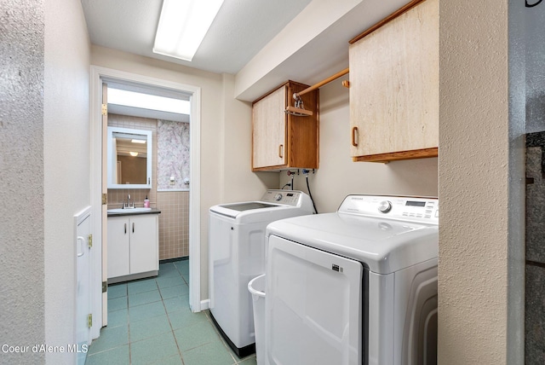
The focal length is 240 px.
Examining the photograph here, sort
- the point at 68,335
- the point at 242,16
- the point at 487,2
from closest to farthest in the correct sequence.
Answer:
the point at 487,2, the point at 68,335, the point at 242,16

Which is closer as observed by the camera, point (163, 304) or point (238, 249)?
point (238, 249)

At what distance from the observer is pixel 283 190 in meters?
2.28

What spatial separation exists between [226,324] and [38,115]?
1752 millimetres

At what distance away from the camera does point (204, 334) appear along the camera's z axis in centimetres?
192

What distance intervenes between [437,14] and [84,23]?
2056mm

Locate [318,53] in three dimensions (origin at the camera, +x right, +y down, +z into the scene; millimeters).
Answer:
(298, -844, 1547)

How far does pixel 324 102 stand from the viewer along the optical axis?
2.07 metres

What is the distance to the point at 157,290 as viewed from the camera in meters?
2.70

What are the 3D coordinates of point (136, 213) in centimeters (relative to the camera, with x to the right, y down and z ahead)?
(-169, 39, 294)

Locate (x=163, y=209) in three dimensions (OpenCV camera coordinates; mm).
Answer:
(-1622, 401, 3533)

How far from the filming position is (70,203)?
1.13m

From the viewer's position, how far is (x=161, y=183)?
353 centimetres

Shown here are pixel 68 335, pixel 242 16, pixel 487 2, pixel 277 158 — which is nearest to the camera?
pixel 487 2

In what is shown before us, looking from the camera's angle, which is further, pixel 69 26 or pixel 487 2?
pixel 69 26

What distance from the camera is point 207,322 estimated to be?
2.08 m

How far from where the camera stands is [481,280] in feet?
1.85

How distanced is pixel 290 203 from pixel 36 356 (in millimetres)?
1656

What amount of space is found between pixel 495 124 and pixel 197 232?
2221 millimetres

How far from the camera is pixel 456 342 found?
0.60m

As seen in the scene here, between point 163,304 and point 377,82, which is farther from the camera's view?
point 163,304

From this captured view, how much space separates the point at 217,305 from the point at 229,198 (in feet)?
3.17

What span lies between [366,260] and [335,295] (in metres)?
0.19
